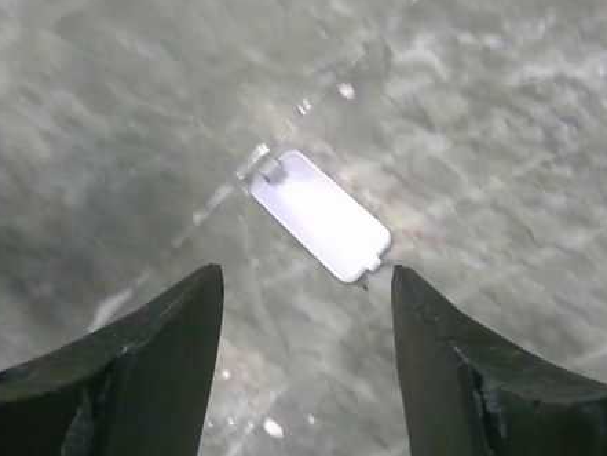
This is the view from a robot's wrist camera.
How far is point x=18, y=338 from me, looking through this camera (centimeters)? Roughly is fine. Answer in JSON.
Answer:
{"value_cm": 24}
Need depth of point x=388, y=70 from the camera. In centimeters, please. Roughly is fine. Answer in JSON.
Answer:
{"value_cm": 23}
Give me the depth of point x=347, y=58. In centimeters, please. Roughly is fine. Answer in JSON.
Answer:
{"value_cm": 24}
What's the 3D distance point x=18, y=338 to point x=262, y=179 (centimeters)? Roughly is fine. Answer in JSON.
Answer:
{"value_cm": 13}
